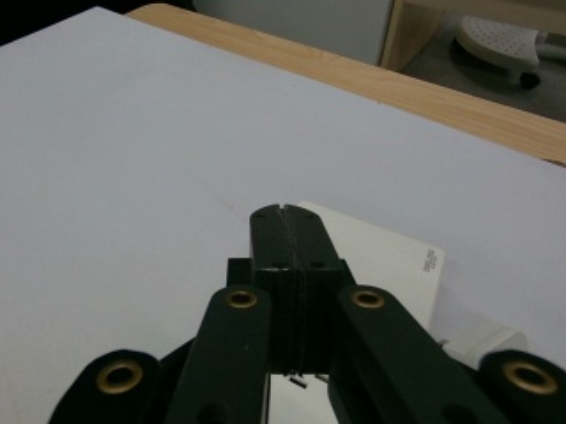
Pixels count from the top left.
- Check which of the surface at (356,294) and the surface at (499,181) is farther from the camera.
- The surface at (499,181)
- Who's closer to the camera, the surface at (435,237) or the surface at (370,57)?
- The surface at (435,237)
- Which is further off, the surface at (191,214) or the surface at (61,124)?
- The surface at (61,124)
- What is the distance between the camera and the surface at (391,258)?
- 20.6 cm
